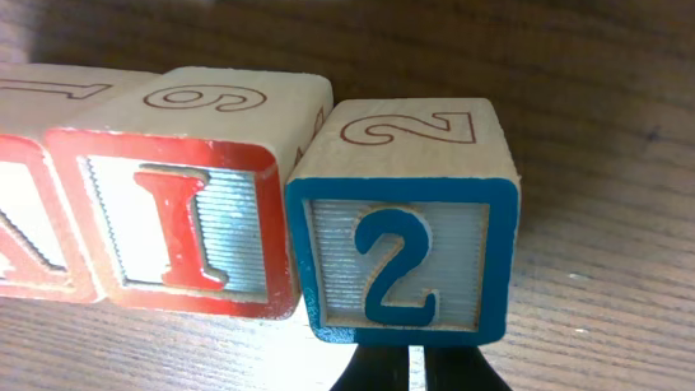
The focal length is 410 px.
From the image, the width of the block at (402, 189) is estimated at 3.0 centimetres.
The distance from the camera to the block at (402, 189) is 5.2 centimetres.
